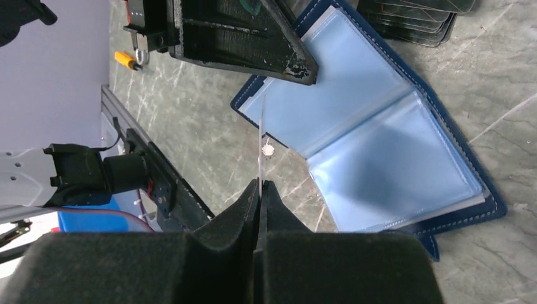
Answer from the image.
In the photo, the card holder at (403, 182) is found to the right of the gripper.
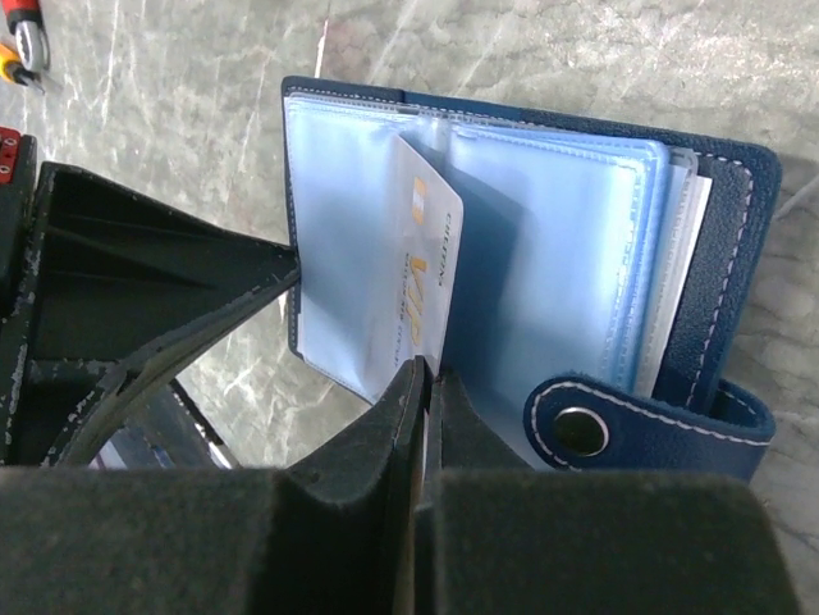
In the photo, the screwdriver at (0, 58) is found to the left of the gripper.
